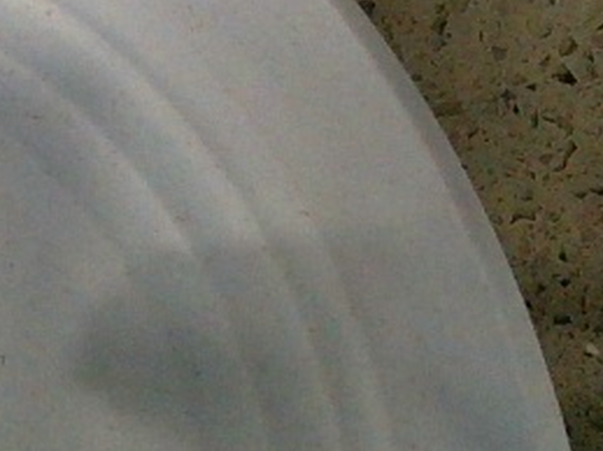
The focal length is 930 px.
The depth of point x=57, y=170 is 0.115 m.
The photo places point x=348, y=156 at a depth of 0.101 m.
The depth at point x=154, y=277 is 0.114 m.
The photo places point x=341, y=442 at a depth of 0.108 m.
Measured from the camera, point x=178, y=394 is 0.115 m away.
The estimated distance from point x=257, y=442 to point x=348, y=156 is 0.037 m.
